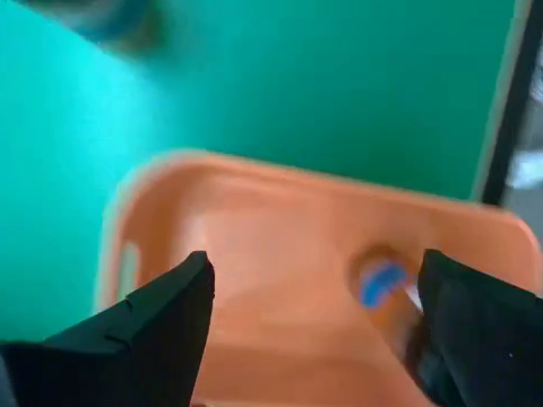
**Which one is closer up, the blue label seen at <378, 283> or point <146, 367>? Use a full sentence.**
Of the blue label seen at <378, 283> and point <146, 367>, the lower depth value goes to point <146, 367>.

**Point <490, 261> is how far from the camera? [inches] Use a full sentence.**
The depth of point <490, 261> is 8.4 in.

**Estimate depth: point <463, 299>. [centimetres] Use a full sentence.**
From where the picture was taken, point <463, 299> is about 8.1 cm away.

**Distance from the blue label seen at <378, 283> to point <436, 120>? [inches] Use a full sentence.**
The 3D distance between point <436, 120> and the blue label seen at <378, 283> comes to 4.5 in.

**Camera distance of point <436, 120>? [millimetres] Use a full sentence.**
The camera is separated from point <436, 120> by 241 mm.

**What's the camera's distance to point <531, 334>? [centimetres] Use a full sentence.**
In this image, the depth of point <531, 334> is roughly 6.2 cm.

